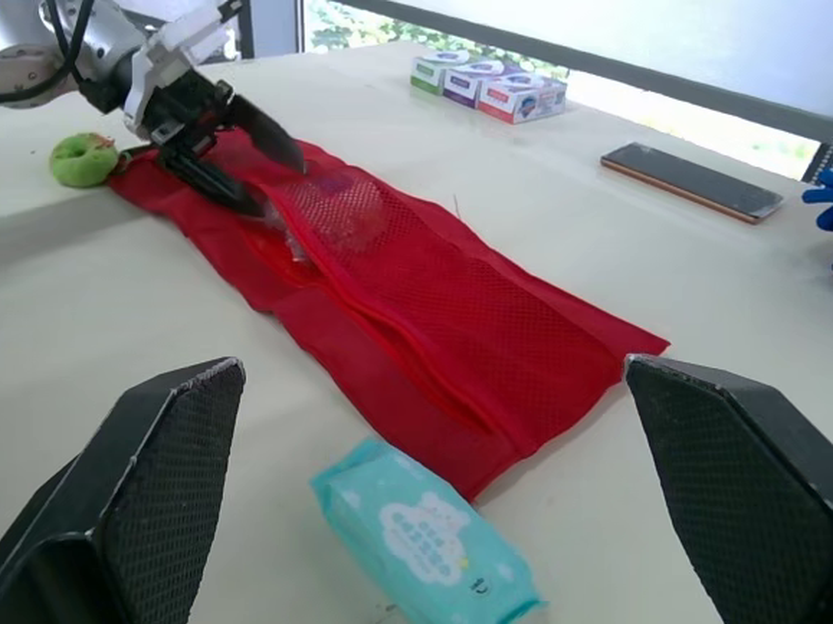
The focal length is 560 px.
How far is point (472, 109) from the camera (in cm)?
63.5
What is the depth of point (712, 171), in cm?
51.4
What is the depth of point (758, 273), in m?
0.403
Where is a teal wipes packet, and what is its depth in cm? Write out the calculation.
Position in the image: (461, 583)
Edge pixels: (385, 591), (470, 507)
Apparent span = sqrt((470 - 385)^2 + (591 - 507)^2) = 120 px
Actual span ≈ 4.7 cm
Depth = focal length * actual span / apparent span = 560 * 4.7 / 120 = 21.9 cm
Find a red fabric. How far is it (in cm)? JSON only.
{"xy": [463, 355], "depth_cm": 30.7}
